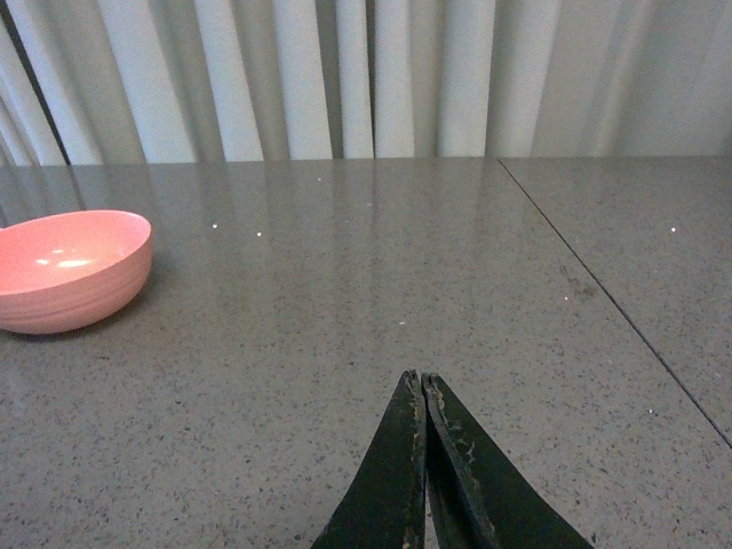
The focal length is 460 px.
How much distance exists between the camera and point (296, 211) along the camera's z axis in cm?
53.4

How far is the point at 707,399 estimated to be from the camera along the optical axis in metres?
0.272

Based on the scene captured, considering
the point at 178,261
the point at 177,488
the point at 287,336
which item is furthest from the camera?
the point at 178,261

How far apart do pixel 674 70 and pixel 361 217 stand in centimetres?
52.7

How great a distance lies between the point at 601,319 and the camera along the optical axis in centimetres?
34.0

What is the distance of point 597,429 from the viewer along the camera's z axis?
0.253 m

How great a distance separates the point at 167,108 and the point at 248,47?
0.496 feet

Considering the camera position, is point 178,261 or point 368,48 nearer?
point 178,261

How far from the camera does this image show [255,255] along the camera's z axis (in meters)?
0.438

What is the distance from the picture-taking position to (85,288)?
301 millimetres

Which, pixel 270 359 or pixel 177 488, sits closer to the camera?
pixel 177 488

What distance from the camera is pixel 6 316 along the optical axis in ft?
0.961

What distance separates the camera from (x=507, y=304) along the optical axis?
1.179ft

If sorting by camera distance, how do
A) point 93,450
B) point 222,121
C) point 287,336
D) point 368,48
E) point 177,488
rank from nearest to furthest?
point 177,488 < point 93,450 < point 287,336 < point 368,48 < point 222,121

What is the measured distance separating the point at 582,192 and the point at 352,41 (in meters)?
0.360

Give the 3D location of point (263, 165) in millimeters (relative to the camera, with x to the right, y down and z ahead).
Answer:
(-155, -173, 685)

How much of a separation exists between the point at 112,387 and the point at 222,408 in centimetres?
7.8

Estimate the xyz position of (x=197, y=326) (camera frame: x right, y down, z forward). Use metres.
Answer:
(-0.127, 0.035, 0.341)

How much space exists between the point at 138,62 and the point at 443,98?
43.8 centimetres

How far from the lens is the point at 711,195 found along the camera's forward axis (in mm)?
556

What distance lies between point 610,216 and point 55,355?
1.764 feet

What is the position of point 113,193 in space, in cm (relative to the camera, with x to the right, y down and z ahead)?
(-33.4, -11.4, 59.6)

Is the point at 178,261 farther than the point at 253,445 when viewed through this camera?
Yes
